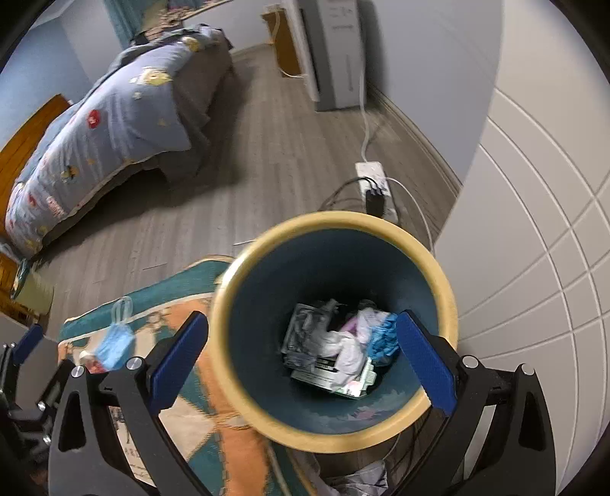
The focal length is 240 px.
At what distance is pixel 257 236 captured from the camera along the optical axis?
61.8 cm

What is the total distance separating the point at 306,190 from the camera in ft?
2.184

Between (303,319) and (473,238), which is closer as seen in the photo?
(473,238)

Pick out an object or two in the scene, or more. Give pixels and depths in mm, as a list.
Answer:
- trash bin [446, 290]: 202 mm
- rug [214, 420]: 197 mm
- face mask [114, 345]: 249 mm

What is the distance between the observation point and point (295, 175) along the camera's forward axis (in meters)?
0.708

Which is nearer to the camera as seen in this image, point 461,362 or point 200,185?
point 461,362

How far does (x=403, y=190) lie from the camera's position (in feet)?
1.972

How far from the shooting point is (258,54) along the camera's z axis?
1.946m

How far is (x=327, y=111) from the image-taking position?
0.890 meters

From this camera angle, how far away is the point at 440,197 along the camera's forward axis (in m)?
0.565

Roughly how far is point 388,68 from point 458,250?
724mm

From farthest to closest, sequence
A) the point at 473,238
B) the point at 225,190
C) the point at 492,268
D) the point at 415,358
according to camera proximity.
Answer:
the point at 225,190, the point at 473,238, the point at 492,268, the point at 415,358

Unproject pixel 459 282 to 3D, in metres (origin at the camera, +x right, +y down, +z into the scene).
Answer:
(0.288, 0.061, 0.356)

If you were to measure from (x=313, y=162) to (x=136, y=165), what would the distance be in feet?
2.184

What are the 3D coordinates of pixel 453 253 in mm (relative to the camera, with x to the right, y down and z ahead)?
(280, 7, 370)

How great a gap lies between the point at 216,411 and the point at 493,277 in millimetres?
395

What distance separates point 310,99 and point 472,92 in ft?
2.792

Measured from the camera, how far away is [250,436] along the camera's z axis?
0.190 metres
